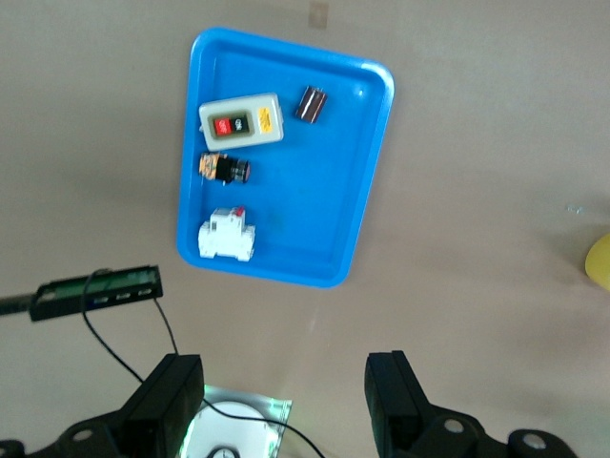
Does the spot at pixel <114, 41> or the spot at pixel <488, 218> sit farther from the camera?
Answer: The spot at pixel <488, 218>
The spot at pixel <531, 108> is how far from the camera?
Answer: 20 in
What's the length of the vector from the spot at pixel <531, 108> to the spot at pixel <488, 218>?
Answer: 7 in
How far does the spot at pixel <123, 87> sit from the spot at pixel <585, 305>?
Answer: 32 in
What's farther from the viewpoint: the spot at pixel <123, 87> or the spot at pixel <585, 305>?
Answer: The spot at pixel <585, 305>
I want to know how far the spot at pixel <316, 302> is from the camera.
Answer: 25 in
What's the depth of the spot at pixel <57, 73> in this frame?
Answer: 19 in
